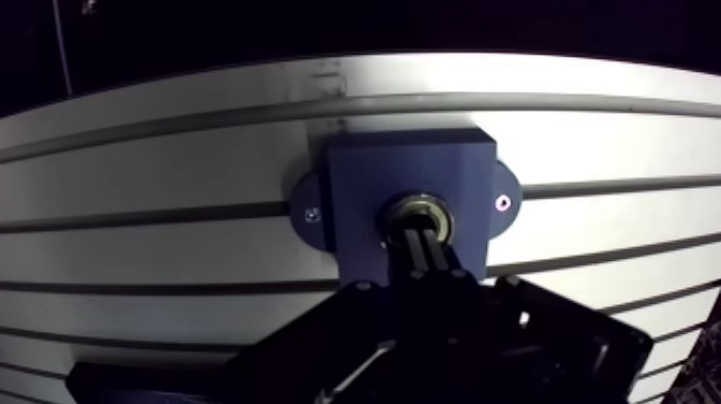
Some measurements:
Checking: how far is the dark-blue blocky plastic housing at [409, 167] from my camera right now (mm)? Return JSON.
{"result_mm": 177}
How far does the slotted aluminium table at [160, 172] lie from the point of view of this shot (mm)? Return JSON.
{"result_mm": 201}
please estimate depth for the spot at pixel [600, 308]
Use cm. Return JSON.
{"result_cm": 24.9}
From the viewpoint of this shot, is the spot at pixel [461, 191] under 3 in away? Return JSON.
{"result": false}
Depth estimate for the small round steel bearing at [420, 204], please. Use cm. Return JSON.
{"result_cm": 17.9}
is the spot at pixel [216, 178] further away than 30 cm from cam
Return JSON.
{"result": false}
